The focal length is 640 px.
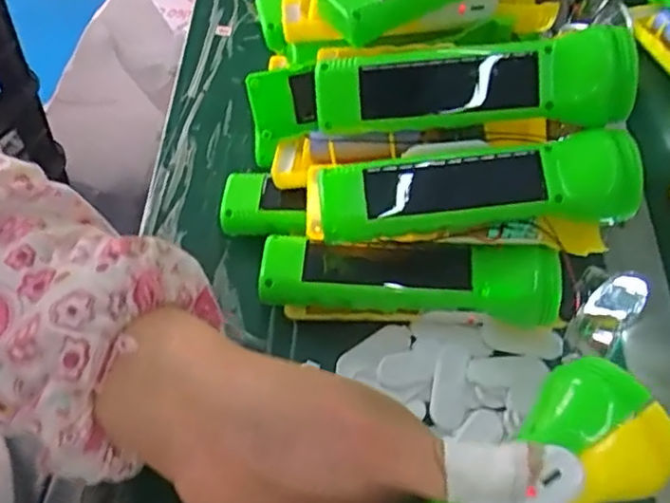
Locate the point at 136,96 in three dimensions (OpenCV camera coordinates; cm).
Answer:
(-29.6, -23.1, 96.0)

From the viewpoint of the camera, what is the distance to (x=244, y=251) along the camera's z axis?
39.7cm

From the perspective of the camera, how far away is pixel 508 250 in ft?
1.161

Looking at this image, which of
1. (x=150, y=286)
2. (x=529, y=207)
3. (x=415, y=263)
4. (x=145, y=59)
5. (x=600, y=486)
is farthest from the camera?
(x=145, y=59)

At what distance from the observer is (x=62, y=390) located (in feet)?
0.749

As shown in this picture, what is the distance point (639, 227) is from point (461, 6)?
0.616 feet

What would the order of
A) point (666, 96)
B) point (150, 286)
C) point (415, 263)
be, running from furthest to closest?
1. point (666, 96)
2. point (415, 263)
3. point (150, 286)

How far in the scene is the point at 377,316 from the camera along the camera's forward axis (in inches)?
14.38

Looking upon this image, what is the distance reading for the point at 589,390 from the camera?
0.244 meters

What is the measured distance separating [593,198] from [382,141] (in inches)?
4.49

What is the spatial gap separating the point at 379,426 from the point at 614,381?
9.4cm

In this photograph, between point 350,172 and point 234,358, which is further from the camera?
point 350,172

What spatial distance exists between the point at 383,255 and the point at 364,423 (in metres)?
0.166

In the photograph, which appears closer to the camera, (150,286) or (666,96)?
(150,286)

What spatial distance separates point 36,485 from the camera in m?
0.408

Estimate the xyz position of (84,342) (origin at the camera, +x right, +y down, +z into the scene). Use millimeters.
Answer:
(-89, 32, 230)

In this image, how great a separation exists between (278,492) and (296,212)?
0.190 metres

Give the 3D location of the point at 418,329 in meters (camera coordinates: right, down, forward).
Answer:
(0.049, 0.045, 0.373)

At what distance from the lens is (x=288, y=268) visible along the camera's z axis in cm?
35.6

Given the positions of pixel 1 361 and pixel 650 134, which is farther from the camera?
pixel 650 134

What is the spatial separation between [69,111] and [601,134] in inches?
36.43

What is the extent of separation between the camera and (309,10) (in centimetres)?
38.2

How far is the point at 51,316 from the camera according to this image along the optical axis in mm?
232
